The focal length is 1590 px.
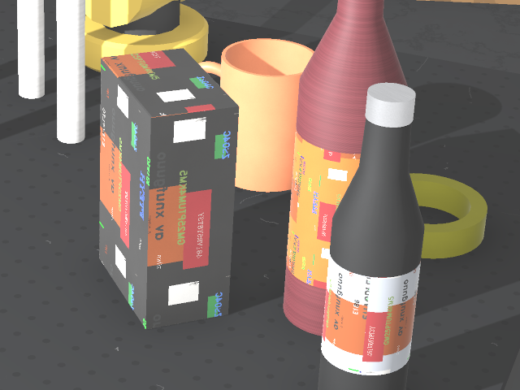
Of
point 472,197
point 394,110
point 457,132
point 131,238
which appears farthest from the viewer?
point 457,132

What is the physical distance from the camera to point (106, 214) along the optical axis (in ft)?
3.954

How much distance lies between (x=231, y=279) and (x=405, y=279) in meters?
0.236

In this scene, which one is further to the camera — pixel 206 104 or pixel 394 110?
pixel 206 104

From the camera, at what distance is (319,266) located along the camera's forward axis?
1136mm

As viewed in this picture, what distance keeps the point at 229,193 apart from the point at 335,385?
16.2 cm

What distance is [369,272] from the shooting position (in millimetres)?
1012

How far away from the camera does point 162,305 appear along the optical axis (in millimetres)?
1151

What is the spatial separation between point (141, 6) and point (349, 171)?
1.573 feet

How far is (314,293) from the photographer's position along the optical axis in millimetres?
1148

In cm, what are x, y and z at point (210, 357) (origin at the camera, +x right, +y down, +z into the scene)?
(-3.5, 11.6, 112.8)

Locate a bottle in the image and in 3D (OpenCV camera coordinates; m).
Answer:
[374,256], at (0.073, 0.039, 1.006)

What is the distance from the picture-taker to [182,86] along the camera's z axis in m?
1.123

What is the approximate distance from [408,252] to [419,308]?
0.199m

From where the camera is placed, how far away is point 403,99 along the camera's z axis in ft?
3.206

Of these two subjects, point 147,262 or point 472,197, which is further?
point 472,197

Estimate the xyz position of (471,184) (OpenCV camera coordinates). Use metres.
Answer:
(0.186, -0.010, 1.392)

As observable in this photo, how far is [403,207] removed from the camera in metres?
1.003
